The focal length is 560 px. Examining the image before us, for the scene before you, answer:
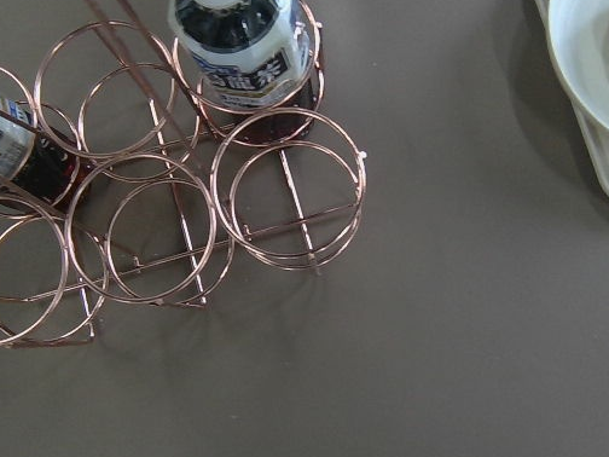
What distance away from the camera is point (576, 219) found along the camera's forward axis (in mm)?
414

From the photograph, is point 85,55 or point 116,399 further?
point 85,55

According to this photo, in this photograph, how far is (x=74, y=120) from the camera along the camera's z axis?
1.470 ft

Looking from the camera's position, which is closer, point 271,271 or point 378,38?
point 271,271

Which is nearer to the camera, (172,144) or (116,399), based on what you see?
(116,399)

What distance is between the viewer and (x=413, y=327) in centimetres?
40.6

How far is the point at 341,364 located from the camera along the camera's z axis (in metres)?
0.404

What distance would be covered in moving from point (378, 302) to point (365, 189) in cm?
8.6

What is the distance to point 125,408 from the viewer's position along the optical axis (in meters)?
0.406

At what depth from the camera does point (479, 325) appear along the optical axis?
40.4 cm

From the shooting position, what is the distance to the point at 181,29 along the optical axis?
270mm

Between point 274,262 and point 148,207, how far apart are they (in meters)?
0.112

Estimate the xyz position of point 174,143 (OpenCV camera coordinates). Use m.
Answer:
(-0.101, -0.066, 0.437)

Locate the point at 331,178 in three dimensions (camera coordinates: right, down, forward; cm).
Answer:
(2.1, -3.8, 42.9)

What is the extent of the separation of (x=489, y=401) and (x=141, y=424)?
249 mm

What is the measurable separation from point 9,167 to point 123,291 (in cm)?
13.3

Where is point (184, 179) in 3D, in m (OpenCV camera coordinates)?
(-0.093, -0.038, 0.434)

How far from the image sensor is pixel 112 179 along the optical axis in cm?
43.8

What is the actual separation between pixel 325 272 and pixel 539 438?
0.611 ft

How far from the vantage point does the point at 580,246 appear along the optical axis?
0.411 meters

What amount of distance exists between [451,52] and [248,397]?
30.3 centimetres
